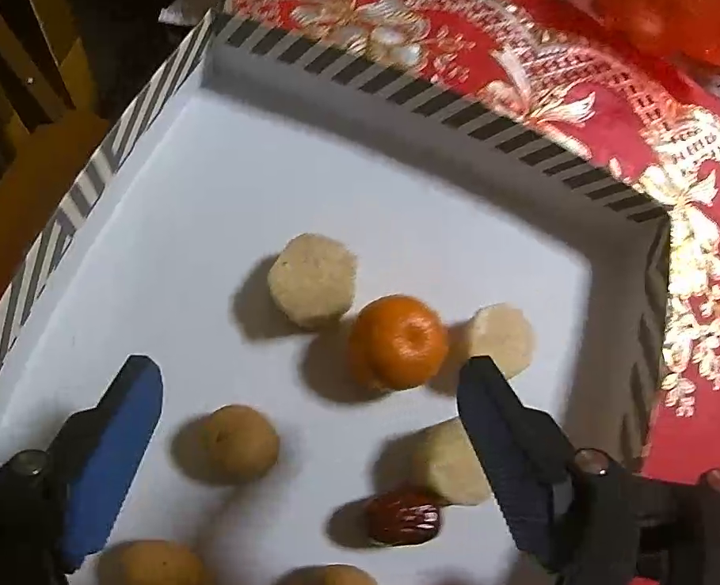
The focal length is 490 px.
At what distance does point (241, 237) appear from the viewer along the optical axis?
18.4 centimetres

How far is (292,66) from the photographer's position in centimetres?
19.0

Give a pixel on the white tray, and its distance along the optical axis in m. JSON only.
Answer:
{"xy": [395, 192], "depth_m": 0.203}

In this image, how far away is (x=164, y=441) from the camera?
0.514 ft

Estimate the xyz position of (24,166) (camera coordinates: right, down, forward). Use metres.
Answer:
(-0.443, -0.157, 0.516)

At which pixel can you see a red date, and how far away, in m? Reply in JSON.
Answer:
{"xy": [403, 517], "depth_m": 0.150}

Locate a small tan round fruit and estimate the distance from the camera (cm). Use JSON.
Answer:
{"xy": [227, 443], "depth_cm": 14.3}

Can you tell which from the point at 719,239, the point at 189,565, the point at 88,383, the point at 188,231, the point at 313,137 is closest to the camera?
the point at 189,565

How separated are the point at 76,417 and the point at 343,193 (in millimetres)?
141

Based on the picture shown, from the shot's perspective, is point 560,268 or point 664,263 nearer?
point 664,263

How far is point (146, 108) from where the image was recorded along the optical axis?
163 millimetres

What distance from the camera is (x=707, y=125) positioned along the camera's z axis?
27.3cm

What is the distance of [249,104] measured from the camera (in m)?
0.202

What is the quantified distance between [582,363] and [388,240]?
0.332 feet

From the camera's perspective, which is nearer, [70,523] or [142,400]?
[70,523]

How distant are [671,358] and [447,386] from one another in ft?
0.416

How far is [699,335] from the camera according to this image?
8.54 inches

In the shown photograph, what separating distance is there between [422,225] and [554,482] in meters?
0.139

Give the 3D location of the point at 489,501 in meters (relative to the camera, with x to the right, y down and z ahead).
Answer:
(0.051, 0.082, 0.172)

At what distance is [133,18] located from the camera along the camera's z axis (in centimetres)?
66.8
